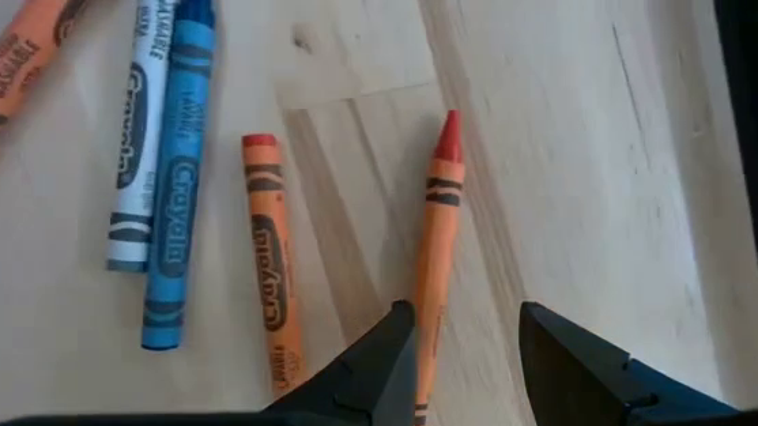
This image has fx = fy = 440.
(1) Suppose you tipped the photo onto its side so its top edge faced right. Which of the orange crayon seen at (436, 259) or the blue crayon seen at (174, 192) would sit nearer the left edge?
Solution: The orange crayon.
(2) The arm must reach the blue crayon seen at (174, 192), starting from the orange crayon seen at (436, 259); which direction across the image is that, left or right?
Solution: Left.
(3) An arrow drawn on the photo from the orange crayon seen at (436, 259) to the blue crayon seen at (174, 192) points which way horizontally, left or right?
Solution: Left.
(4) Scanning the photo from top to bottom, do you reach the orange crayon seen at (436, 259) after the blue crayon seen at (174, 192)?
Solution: Yes.
